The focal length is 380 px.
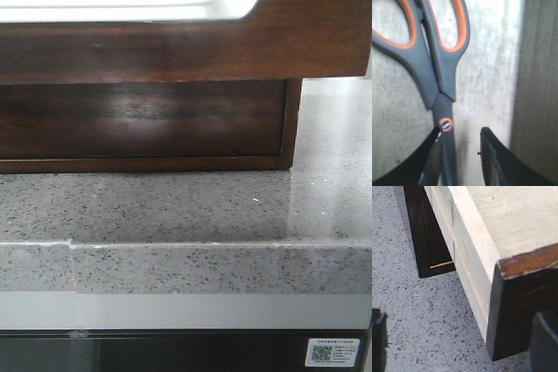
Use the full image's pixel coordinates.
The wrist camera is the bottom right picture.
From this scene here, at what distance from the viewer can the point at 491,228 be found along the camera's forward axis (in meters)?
0.251

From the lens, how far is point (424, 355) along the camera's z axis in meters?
0.329

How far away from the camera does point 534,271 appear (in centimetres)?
14.6

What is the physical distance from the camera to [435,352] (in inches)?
13.00

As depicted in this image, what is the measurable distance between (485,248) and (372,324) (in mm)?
80

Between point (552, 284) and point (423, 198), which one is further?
point (423, 198)

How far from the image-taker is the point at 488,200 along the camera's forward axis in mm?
261

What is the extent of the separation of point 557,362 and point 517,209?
7.00 inches

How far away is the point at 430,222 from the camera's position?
318 millimetres

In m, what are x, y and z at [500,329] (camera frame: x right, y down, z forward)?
(0.016, 0.022, 0.175)

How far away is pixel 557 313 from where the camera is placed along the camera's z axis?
7.04 inches

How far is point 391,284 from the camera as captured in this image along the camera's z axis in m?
0.372

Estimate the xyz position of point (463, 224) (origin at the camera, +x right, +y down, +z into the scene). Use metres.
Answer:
(-0.001, -0.025, 0.177)

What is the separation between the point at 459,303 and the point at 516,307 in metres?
0.196

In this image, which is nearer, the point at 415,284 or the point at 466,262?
the point at 466,262

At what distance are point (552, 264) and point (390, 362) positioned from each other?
0.215 m

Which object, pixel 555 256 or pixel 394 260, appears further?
pixel 394 260
